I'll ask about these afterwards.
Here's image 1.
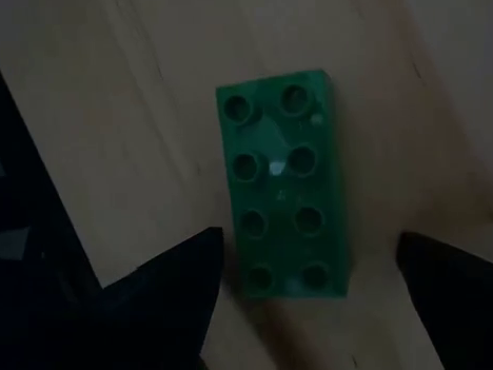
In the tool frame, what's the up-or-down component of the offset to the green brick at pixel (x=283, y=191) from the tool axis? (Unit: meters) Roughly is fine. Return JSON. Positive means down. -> {"down_m": -0.02}
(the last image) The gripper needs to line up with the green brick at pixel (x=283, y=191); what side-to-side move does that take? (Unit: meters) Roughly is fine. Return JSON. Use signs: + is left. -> {"left_m": 0.01}
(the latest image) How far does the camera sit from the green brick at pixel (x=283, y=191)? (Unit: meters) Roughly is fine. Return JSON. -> {"answer_m": 0.09}
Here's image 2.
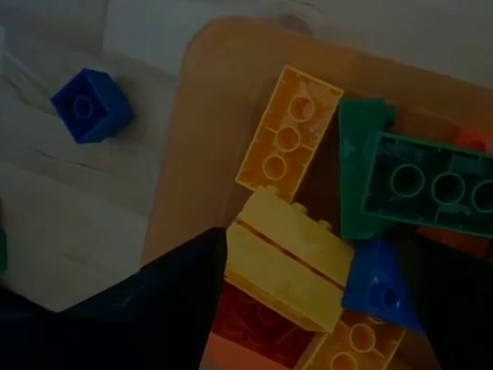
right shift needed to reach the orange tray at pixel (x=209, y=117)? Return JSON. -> {"answer": false}
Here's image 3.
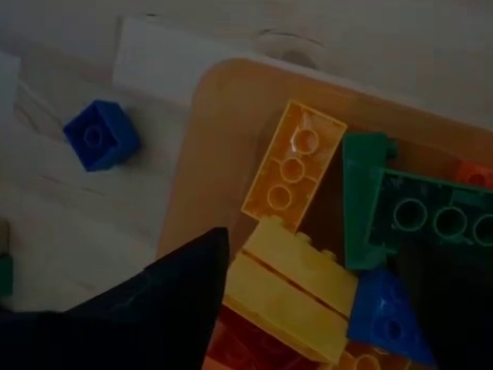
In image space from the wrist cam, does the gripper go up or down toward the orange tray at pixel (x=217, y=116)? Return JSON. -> {"answer": "up"}
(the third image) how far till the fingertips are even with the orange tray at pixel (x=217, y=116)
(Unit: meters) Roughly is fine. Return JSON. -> {"answer_m": 0.11}
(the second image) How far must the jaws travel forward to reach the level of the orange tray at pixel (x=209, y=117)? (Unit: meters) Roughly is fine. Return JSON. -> {"answer_m": 0.11}
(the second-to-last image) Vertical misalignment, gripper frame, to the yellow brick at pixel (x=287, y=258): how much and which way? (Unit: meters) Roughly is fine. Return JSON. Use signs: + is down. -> {"down_m": 0.03}
